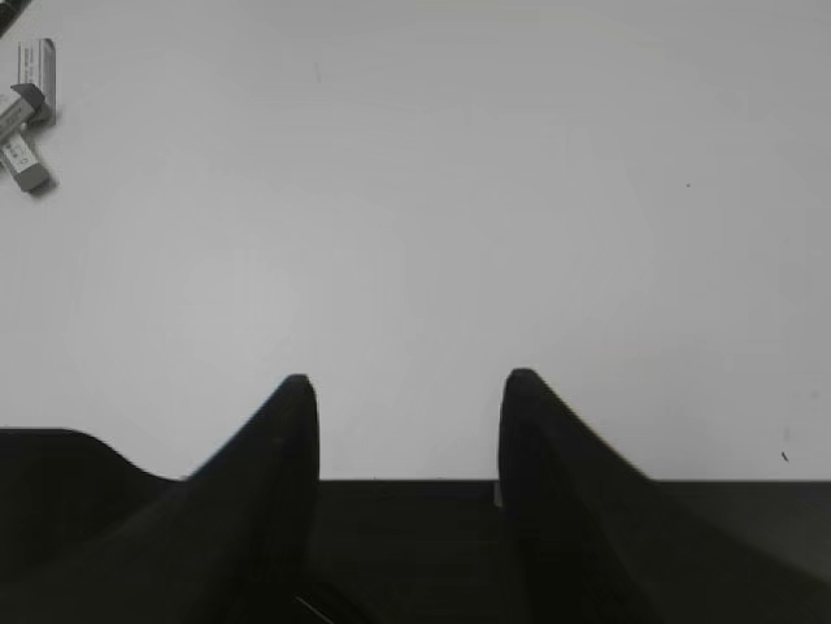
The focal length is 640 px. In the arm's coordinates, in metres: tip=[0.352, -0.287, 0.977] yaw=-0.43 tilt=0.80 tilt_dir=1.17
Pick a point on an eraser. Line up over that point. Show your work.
Eraser: at (35, 52)
Going straight down, the gripper lands at: (416, 493)
Gap right in the image: about -0.220 m
Gap up in the image: about 0.249 m
Image right, in the arm's axes = (cos(yaw), sin(yaw)) = (cos(-0.43), sin(-0.43)) = (0.909, -0.417)
Image up, in the arm's axes = (-sin(yaw), cos(yaw)) = (0.417, 0.909)
Move = gap right * image right + gap up * image up = -0.220 * (0.909, -0.417) + 0.249 * (0.417, 0.909) = (-0.096, 0.318) m
New position = tip + move = (0.352, -0.287) + (-0.096, 0.318) = (0.256, 0.031) m
Length of the move = sqrt((-0.096)^2 + 0.318^2) = 0.332 m
Already lined up (within 0.02 m)? 0.332 >= 0.02, so no
